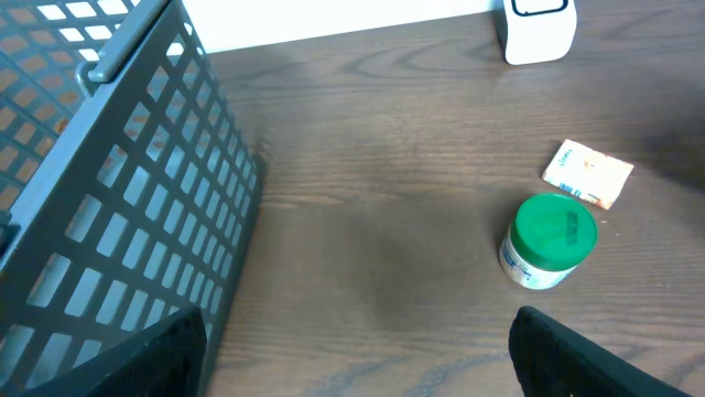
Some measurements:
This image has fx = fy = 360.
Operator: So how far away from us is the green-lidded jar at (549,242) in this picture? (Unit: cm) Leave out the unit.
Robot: 30.3
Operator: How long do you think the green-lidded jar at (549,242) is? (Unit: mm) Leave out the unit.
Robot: 96
